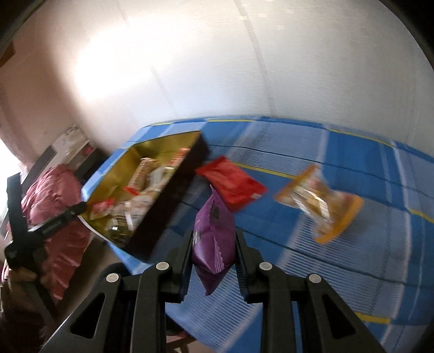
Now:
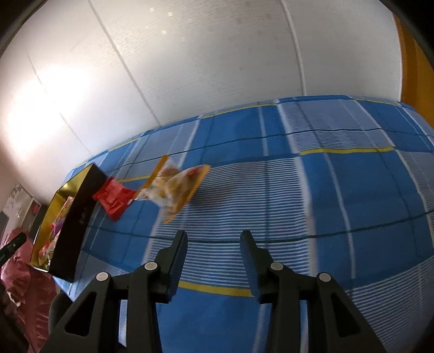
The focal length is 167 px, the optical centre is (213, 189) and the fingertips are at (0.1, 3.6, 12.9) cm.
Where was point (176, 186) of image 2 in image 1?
[337, 209]
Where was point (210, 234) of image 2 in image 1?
[347, 262]
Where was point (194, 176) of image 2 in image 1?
[348, 203]
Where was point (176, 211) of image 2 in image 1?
[330, 234]
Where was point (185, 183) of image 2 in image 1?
[342, 209]
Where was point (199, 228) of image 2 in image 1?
[338, 253]
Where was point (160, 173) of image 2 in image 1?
[310, 184]
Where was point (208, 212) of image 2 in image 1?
[347, 240]
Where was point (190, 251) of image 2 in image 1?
[330, 274]
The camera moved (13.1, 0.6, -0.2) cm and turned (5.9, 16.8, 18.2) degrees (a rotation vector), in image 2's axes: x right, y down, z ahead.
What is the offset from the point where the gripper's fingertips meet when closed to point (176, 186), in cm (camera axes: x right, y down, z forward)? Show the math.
Match in image 1: (337, 209)
Lens distortion: too large to triangulate
Estimated depth ≈ 18.2 cm
Right of the camera = (x − centre x) × depth ÷ focal length = (176 − 213) × 18.2 ÷ 167 = -4.0 cm
Down from the camera = (y − centre y) × depth ÷ focal length = (186 − 189) × 18.2 ÷ 167 = -0.3 cm
From the fingertips = (right, down, depth) − fingertips = (-4.0, -0.3, 18.2) − (0.1, 3.6, 12.9) = (-4.1, -3.9, 5.3) cm
Between the fingers? no
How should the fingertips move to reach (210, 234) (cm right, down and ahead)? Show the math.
Match in image 1: (347, 262)
Lens distortion: too large to triangulate
Estimated depth ≈ 16.5 cm
Right of the camera = (x − centre x) × depth ÷ focal length = (210 − 213) × 16.5 ÷ 167 = -0.3 cm
Down from the camera = (y − centre y) × depth ÷ focal length = (234 − 189) × 16.5 ÷ 167 = 4.4 cm
From the fingertips = (right, down, depth) − fingertips = (-0.3, 4.4, 16.5) − (0.1, 3.6, 12.9) = (-0.4, 0.8, 3.6) cm
Between the fingers? no
